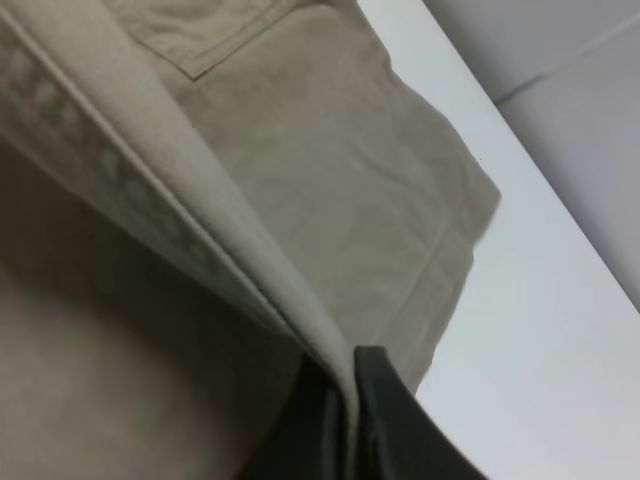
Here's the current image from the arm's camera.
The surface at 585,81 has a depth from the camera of 0.412 m.
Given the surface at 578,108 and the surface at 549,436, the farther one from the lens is the surface at 578,108.
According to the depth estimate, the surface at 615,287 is 0.438 m from the camera.
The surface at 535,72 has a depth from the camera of 0.433 m.
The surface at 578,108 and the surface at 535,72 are 0.039 m apart.
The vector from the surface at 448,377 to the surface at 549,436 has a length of 0.083 m.
